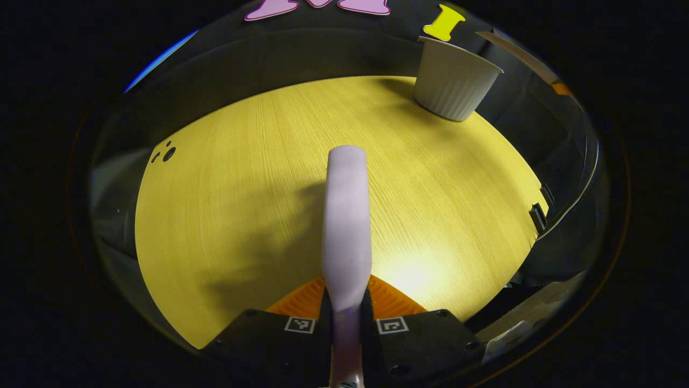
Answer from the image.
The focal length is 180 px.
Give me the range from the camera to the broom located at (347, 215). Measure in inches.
4.7 in
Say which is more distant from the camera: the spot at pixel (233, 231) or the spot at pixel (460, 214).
the spot at pixel (460, 214)
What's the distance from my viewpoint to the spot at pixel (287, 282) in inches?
6.3 in
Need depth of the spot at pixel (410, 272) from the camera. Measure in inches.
6.9 in
